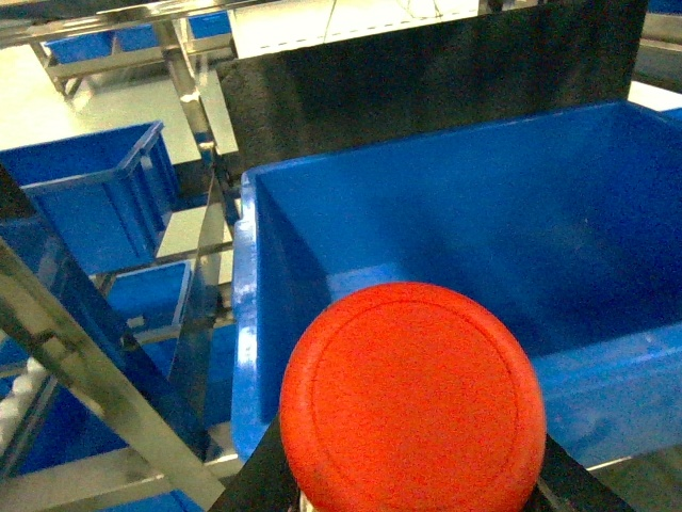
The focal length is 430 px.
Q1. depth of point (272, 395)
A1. 260 millimeters

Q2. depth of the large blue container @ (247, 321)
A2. 291 millimeters

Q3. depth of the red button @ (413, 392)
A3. 65 millimeters

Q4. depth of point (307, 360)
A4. 64 millimeters

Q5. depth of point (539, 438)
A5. 62 millimeters

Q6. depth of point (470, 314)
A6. 68 millimeters

